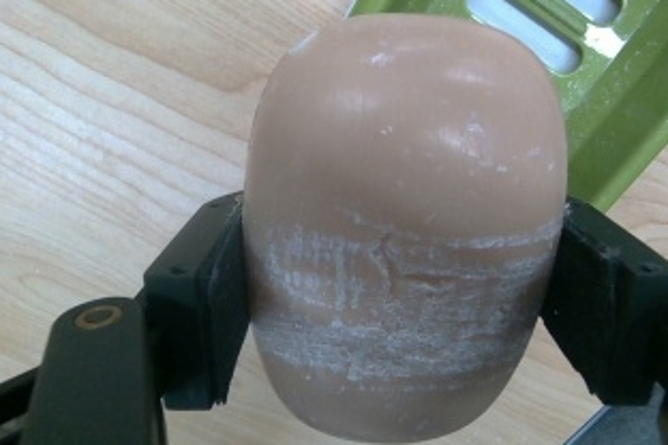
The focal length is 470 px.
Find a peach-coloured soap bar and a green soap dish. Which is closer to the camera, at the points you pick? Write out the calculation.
Peach-coloured soap bar: pixel (405, 195), depth ≈ 6.6 cm
Green soap dish: pixel (645, 22), depth ≈ 14.0 cm
Depths: 6.6 < 14.0
Closer to the camera: peach-coloured soap bar
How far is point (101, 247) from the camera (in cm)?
18.9
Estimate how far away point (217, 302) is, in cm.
7.0
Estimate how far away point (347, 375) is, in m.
0.080
